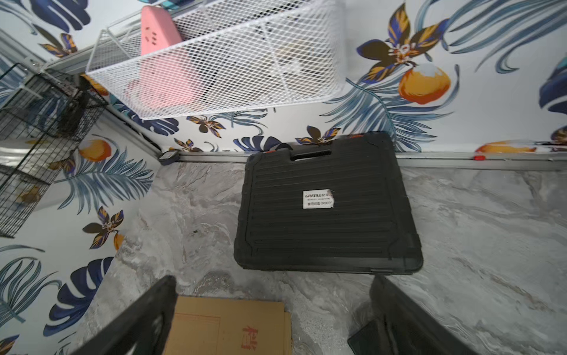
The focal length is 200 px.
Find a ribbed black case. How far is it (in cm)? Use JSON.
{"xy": [328, 209], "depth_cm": 42.6}
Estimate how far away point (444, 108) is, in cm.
38.4
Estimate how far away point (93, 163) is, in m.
0.664
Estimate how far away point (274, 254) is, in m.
0.422
